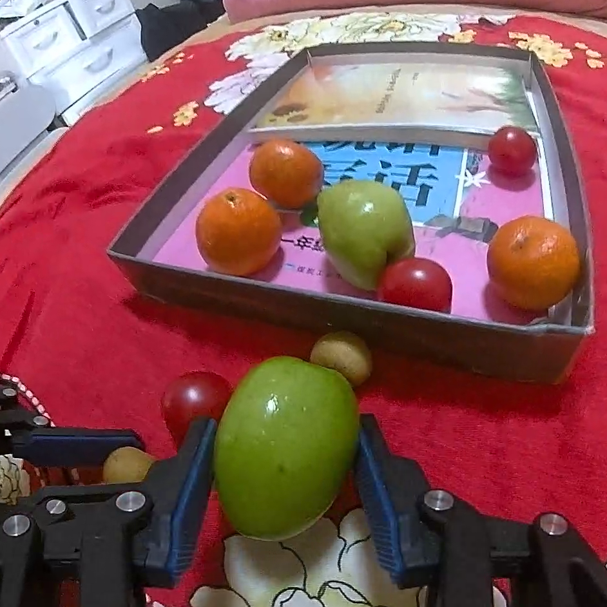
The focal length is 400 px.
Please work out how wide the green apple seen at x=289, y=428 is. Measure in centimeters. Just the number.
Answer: 3.6
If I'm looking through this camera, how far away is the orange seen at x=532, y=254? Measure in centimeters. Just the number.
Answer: 12.1
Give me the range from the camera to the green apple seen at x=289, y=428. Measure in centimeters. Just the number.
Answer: 9.2
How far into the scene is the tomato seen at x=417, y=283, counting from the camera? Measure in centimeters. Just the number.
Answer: 13.5
